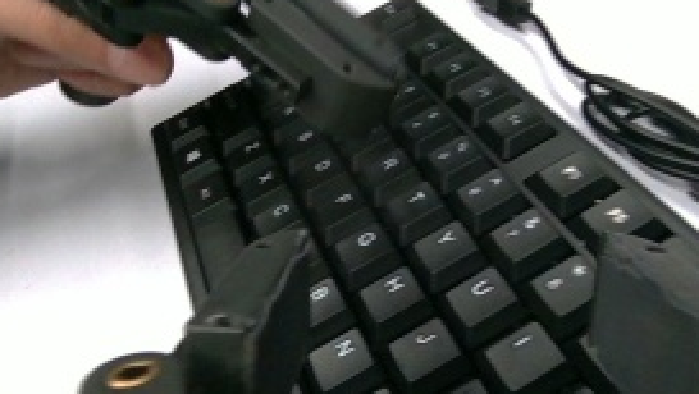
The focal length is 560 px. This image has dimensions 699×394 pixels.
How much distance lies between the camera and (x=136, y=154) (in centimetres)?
26.1

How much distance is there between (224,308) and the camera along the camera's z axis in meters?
0.07

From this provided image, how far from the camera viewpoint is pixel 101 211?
0.24m

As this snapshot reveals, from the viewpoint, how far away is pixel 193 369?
65 millimetres

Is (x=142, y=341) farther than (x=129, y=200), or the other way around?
(x=129, y=200)

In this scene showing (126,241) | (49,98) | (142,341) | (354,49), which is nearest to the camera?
(354,49)

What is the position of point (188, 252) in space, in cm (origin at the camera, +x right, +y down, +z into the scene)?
(-5.3, 1.9, 19.1)

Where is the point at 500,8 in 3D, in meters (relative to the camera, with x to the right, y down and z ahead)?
(0.067, -0.082, 0.244)

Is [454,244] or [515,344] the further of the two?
[454,244]

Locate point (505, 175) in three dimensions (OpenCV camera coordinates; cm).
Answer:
(4.6, -0.6, 16.2)

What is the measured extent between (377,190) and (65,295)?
0.418 feet

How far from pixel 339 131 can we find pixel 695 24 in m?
0.16

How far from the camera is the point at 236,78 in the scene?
0.28 m

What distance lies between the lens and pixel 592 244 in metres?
0.14

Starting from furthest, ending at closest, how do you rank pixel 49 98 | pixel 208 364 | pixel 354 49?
pixel 49 98
pixel 354 49
pixel 208 364

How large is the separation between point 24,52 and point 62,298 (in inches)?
3.44

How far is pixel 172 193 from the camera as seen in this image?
21.4 centimetres

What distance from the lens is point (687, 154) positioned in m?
0.16

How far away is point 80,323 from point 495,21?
0.21m

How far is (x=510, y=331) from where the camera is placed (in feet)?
0.43

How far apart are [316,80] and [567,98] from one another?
0.11m

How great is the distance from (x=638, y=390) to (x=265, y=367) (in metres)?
0.05

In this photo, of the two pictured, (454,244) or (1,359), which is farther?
(1,359)
